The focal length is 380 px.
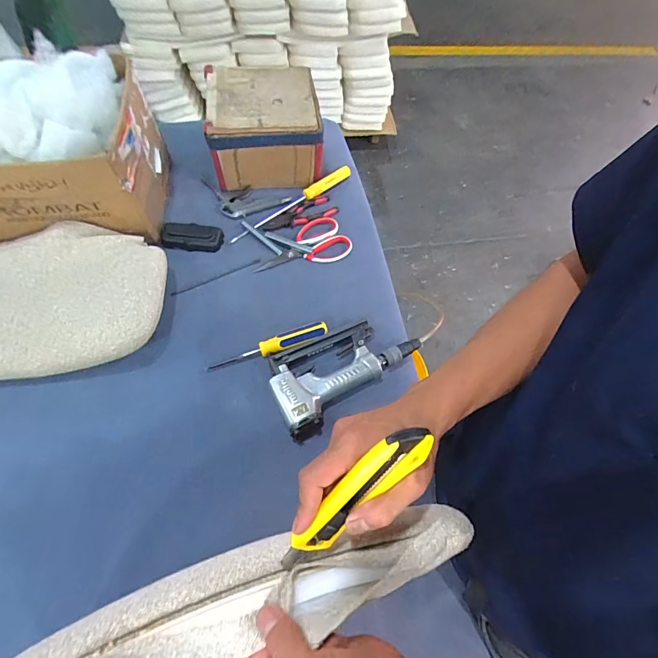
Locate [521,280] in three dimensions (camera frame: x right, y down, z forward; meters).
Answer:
(0.843, -0.213, 1.643)

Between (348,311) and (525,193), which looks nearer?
(348,311)

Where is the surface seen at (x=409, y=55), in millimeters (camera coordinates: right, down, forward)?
(446, -1507, 2071)

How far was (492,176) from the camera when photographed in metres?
1.946

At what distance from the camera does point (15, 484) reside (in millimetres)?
534

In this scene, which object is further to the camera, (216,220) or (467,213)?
(467,213)

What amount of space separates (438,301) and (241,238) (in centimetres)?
106.0

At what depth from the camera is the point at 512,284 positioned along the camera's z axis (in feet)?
5.373

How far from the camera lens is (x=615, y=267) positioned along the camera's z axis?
24.1 cm

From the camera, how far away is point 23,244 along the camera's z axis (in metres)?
0.607

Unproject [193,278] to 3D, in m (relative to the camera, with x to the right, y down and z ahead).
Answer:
(-0.255, -0.095, 0.707)

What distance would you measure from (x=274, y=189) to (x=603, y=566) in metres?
0.756

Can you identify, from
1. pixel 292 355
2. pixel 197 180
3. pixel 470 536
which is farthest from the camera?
pixel 197 180

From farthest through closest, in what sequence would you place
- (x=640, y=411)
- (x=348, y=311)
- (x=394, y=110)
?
(x=394, y=110), (x=348, y=311), (x=640, y=411)

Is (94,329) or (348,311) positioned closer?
(94,329)

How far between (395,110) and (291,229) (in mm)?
1738

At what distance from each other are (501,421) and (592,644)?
157mm

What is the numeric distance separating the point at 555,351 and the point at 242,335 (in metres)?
0.456

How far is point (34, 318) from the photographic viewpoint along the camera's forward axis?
0.558m

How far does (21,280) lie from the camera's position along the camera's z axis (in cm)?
58.1

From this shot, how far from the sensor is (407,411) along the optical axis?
31.2cm

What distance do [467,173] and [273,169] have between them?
1570mm

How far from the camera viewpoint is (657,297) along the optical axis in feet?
0.688
